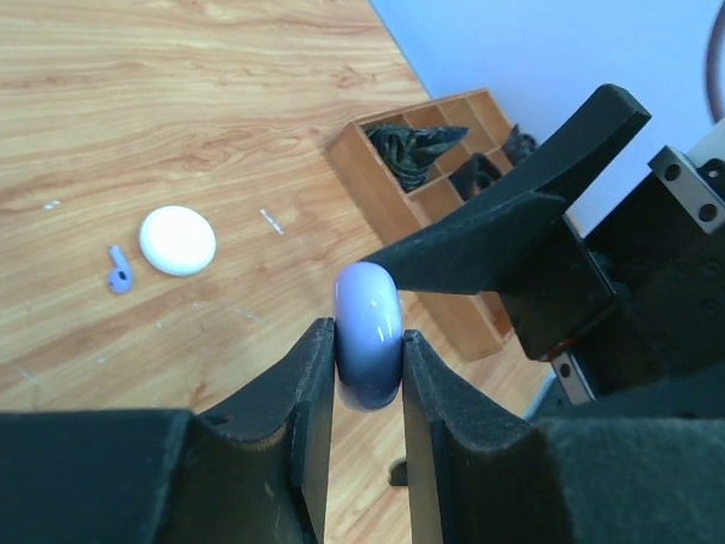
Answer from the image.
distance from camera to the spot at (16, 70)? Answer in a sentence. Seen from the camera, the spot at (16, 70) lies at a depth of 31.4 centimeters.
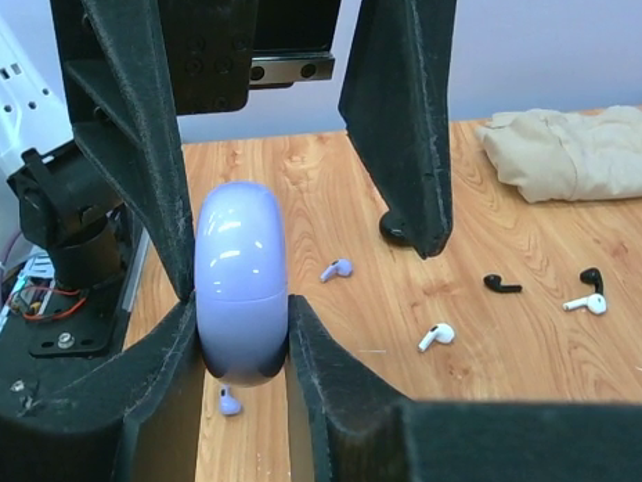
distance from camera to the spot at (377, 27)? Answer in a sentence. Seen from the camera, the spot at (377, 27) lies at a depth of 16.2 centimeters.
